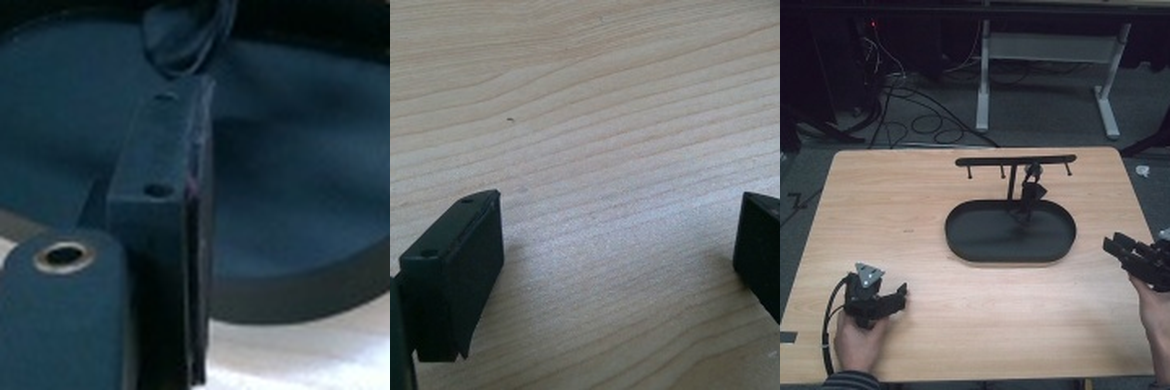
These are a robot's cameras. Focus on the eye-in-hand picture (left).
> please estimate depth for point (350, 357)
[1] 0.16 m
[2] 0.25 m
2
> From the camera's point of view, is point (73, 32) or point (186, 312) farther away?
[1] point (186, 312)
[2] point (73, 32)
2
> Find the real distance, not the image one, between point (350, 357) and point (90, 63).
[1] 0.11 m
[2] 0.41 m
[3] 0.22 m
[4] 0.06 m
3
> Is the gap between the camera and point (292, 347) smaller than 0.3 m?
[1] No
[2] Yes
2
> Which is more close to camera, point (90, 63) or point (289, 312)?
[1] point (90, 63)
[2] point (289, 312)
2
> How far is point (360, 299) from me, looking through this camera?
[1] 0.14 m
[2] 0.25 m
2
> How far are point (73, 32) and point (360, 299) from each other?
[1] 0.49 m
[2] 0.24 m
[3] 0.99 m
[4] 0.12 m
2
